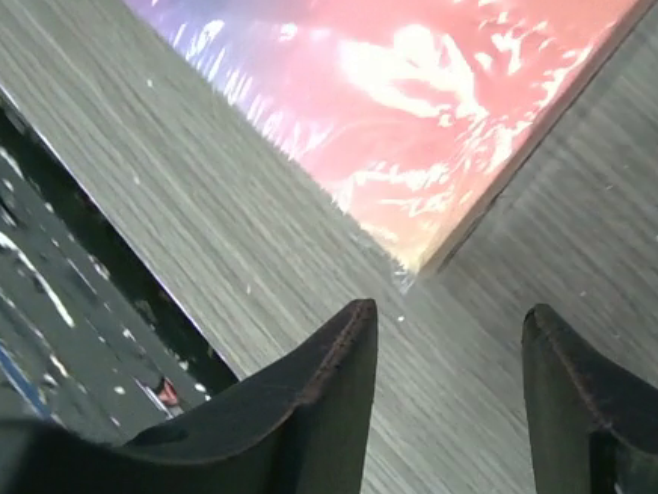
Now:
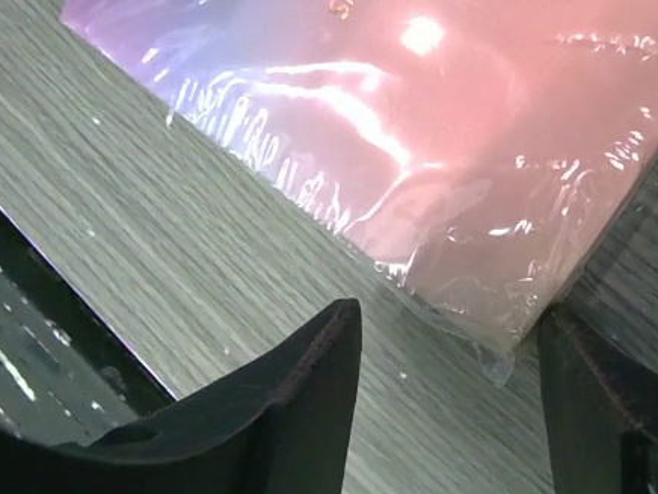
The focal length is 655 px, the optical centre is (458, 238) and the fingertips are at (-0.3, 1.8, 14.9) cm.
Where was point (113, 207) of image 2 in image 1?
[159, 160]
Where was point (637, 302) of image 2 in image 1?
[603, 266]
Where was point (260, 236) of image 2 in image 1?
[286, 192]
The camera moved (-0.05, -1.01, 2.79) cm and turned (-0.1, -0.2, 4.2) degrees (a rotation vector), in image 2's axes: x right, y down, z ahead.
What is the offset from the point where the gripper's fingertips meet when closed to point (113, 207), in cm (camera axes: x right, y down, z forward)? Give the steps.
Same point in image 1: (159, 160)
Lens distortion: small
Without the rotation = (159, 160) rotated by (0.1, 0.2, -4.2) degrees = (157, 181)
Disparity in x = 157 - 113 = 44 px
Pixels from centre = 157 - 458 = -301 px
Depth = (focal length × move right - pixels from centre × move ahead) / disparity = (655 × (-0.05) - (-301) × 2.79) / 44 = (-32.75 - (-839.79)) / 44 = 807.04 / 44 = 18.3 cm
Right of the camera = (x - centre x) × depth / focal length = (113 - 458) × 18.3 / 655 = -9.6 cm
Down from the camera = (y - centre y) × depth / focal length = (207 - 238) × 18.3 / 655 = -0.9 cm
From the fingertips = (right, down, depth) - fingertips = (-9.6, -0.9, 18.3) - (-0.3, 1.8, 14.9) = (-9.3, -2.7, 3.4) cm
If I closed now, would that point be between the fingertips? no
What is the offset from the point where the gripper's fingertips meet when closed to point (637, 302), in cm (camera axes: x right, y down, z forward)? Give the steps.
Same point in image 1: (603, 266)
Lens distortion: small
Without the rotation = (603, 266) rotated by (0.1, 0.2, -4.2) degrees = (607, 254)
Disparity in y = 254 - 302 = -48 px
Pixels from centre = 254 - 238 = 16 px
Depth = (focal length × move down - pixels from centre × move ahead) / disparity = (655 × (-1.01) - 16 × 2.79) / (-48) = (-661.55 - 44.64) / (-48) = -706.19 / (-48) = 14.7 cm
Right of the camera = (x - centre x) × depth / focal length = (637 - 458) × 14.7 / 655 = 4.0 cm
Down from the camera = (y - centre y) × depth / focal length = (302 - 238) × 14.7 / 655 = 1.4 cm
From the fingertips = (right, down, depth) - fingertips = (4.0, 1.4, 14.7) - (-0.3, 1.8, 14.9) = (4.3, -0.4, -0.2) cm
If I closed now, would that point be between the fingertips? maybe
